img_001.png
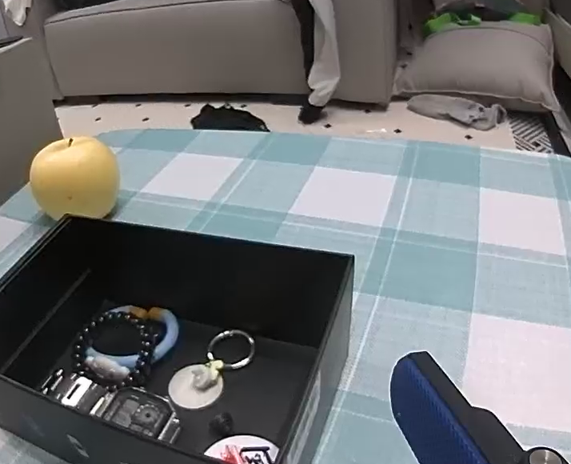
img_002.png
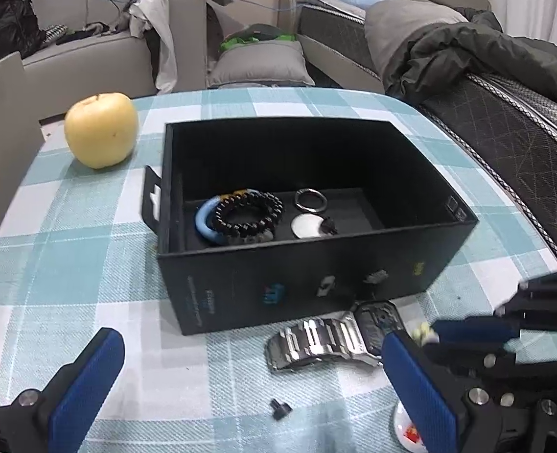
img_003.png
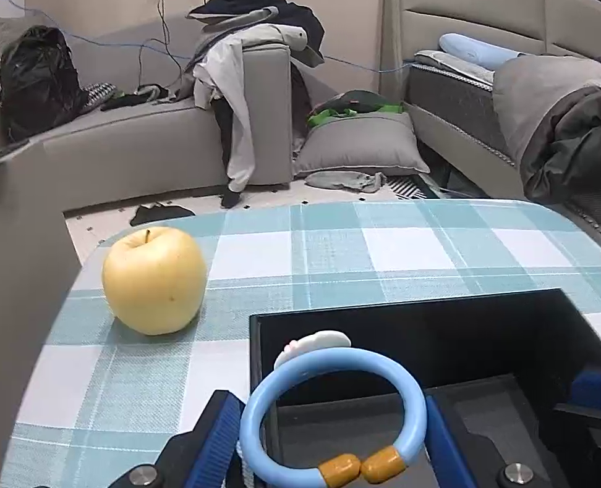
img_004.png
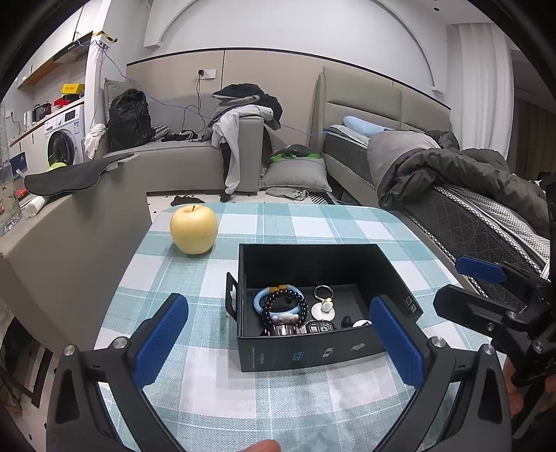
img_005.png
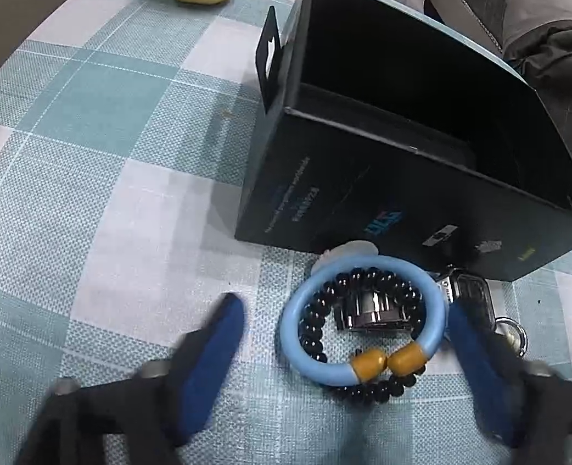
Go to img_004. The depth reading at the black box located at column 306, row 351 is 16.0 centimetres.
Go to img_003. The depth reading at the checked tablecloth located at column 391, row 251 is 34.4 centimetres.
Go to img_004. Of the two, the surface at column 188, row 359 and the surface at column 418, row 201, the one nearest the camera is the surface at column 188, row 359.
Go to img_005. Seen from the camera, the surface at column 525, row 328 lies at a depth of 16.3 centimetres.
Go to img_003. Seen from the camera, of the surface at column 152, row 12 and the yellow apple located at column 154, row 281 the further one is the surface at column 152, row 12.
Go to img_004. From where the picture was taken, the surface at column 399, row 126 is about 168.1 centimetres away.
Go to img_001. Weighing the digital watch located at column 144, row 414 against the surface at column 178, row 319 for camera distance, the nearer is the digital watch located at column 144, row 414.
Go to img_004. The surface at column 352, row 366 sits 18.5 centimetres from the camera.
